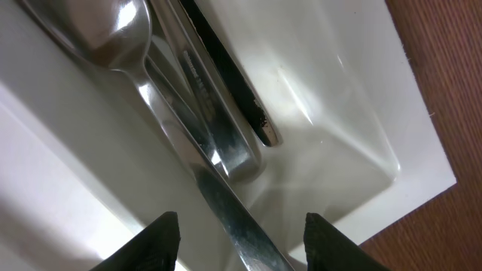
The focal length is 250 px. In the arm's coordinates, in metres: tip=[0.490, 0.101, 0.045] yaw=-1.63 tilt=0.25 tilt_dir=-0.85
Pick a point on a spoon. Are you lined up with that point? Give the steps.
Spoon: at (121, 27)
Spot straight below the gripper: (234, 210)
Gap right in the image ~ -0.041 m
Gap up in the image ~ 0.074 m
Image right, in the arm's axes = (cos(yaw), sin(yaw)) = (cos(-1.63), sin(-1.63)) = (-0.059, -0.998)
Image up, in the arm's axes = (-sin(yaw), cos(yaw)) = (0.998, -0.059)
Move = gap right * image right + gap up * image up = -0.041 * (-0.059, -0.998) + 0.074 * (0.998, -0.059) = (0.076, 0.037) m
Target = tip + move = (0.490, 0.101) + (0.076, 0.037) = (0.566, 0.138) m
Length of the move = sqrt(0.076**2 + 0.037**2) = 0.085 m
Lined up (within 0.02 m)? 0.085 >= 0.02, so no
